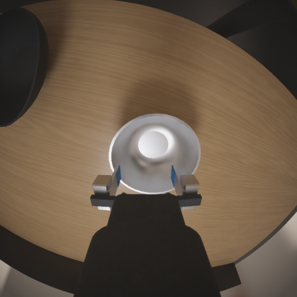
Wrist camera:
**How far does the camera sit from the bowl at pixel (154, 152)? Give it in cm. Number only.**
23.7

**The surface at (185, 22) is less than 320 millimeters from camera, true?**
yes

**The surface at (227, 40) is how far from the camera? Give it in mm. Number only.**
159

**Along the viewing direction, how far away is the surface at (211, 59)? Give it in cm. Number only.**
17.5

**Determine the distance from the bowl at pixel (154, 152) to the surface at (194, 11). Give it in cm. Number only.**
109.3

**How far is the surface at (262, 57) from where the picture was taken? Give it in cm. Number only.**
78.2

